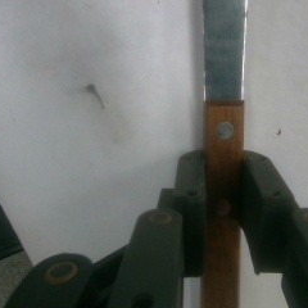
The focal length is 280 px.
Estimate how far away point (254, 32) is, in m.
0.100
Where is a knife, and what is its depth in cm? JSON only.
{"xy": [223, 51], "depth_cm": 8.6}
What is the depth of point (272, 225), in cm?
6.7
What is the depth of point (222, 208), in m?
0.087
